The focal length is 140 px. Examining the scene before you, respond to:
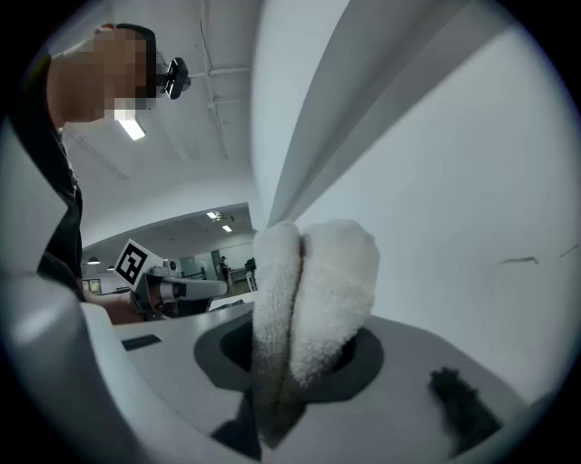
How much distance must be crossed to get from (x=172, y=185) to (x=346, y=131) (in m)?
3.227

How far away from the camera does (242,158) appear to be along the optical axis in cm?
248.4

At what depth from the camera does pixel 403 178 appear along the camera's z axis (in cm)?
25.3

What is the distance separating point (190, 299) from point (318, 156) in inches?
25.44

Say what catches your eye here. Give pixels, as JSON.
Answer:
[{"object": "white terry cloth", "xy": [318, 291]}]

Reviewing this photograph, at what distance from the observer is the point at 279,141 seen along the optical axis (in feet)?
1.758

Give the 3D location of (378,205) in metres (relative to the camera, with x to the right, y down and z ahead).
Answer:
(0.246, -0.080, 0.350)

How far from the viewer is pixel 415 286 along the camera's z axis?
0.262 m

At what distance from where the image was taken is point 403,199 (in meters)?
0.268

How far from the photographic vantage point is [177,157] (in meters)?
2.095

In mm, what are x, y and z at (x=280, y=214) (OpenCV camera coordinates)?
(-117, -182, 1306)

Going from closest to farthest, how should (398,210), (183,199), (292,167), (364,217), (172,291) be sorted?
(172,291) → (398,210) → (364,217) → (292,167) → (183,199)

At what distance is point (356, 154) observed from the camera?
37.0cm

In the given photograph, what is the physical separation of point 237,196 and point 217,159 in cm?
96.4

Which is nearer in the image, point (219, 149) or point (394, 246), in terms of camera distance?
point (394, 246)

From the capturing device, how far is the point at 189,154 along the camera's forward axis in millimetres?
2026

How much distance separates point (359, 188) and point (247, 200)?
7.451ft

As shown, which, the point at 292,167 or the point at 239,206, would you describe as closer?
the point at 292,167
